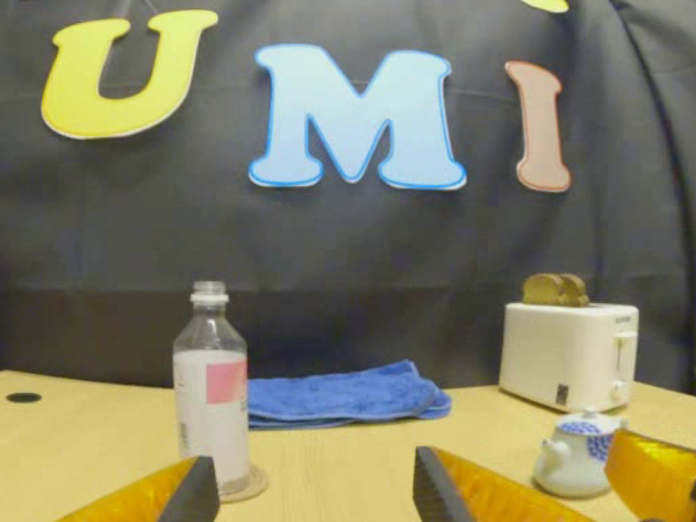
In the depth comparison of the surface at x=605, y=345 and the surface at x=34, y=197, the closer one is the surface at x=605, y=345.
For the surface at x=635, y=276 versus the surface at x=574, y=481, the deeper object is the surface at x=635, y=276.
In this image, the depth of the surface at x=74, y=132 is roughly 65.2 centimeters.
